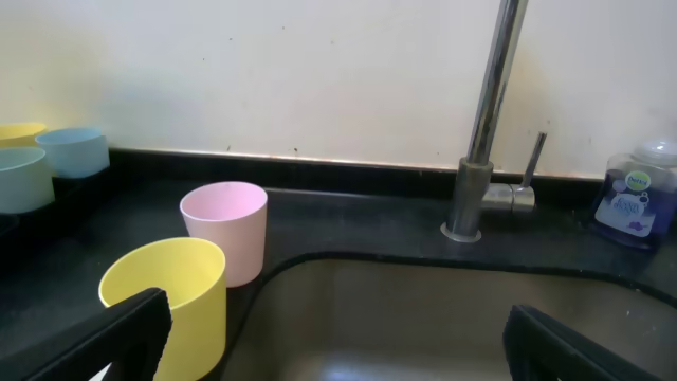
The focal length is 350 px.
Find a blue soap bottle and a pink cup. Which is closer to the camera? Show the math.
Blue soap bottle: pixel (635, 201), depth ≈ 42.4 cm
Pink cup: pixel (225, 229), depth ≈ 29.0 cm
Depths: 29.0 < 42.4
Closer: pink cup
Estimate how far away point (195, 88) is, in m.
0.47
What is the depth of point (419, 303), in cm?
35.0
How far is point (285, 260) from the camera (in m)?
0.37
